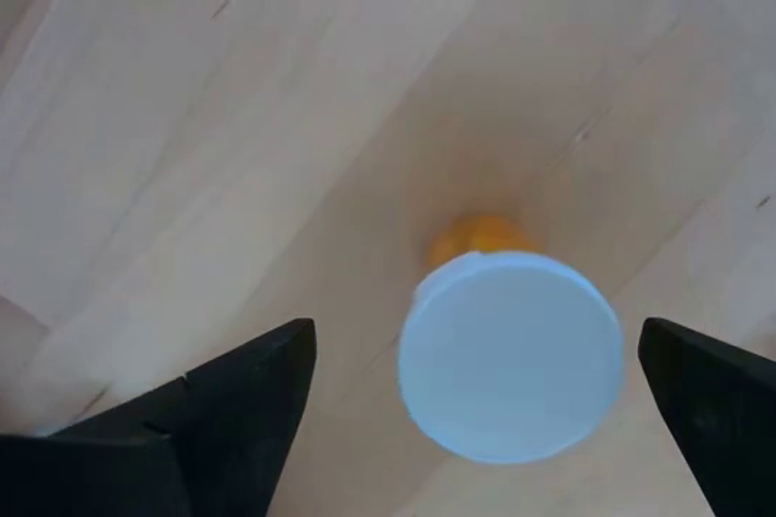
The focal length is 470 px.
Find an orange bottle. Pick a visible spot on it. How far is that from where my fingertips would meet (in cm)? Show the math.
Where the fingertips would meet: pixel (476, 345), depth ≈ 11.0 cm
Orange bottle: pixel (508, 346), depth ≈ 9.0 cm
Ahead = object depth - fingertip depth = 9.0 - 11.0 = -2.0 cm
Right of the fingertips ≈ 0.5 cm
Down from the fingertips ≈ -0.3 cm
Straight-line distance = sqrt(ahead^2 + right^2 + down^2) = sqrt((-2.0)^2 + 0.5^2 + (-0.3)^2) = 2.1 cm
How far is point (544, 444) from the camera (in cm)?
9.6
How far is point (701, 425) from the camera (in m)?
0.083
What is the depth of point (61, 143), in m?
0.143
